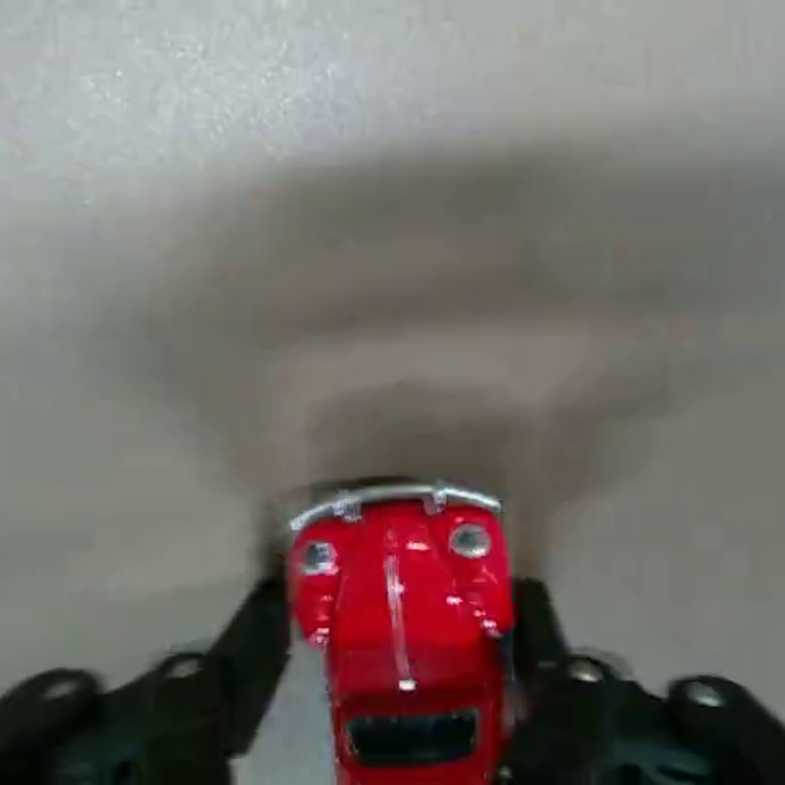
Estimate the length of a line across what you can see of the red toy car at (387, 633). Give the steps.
Real size ≈ 4.0 cm
Edge pixels: (303, 633), (509, 633)
Size in pixels = 509 - 303 = 206 px
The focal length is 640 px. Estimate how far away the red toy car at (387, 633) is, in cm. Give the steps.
Depth = focal length × real size / size in pixels = 640 × 4.0 / 206 = 12.4 cm
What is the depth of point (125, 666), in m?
0.162
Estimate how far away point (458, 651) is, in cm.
11.9
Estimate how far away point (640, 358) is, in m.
0.129
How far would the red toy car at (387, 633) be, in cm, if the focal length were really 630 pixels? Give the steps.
Depth = focal length × real size / size in pixels = 630 × 4.0 / 206 = 12.2 cm
